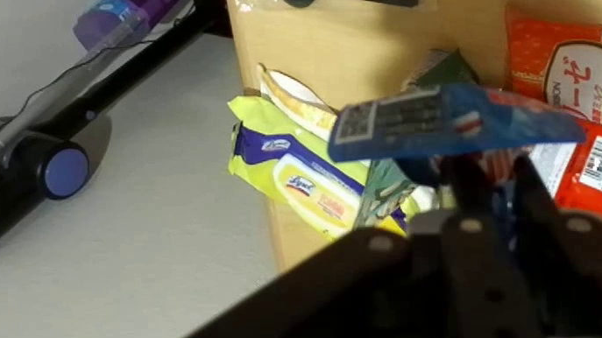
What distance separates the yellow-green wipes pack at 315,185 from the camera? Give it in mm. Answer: roughly 644 mm
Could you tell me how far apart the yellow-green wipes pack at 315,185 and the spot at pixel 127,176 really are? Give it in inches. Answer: roughly 23.0 in
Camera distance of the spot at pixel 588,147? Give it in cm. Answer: roughly 45.3 cm
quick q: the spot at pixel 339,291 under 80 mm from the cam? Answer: no
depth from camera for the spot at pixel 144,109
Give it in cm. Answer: roughly 130.1 cm
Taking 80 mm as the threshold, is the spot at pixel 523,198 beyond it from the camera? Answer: yes
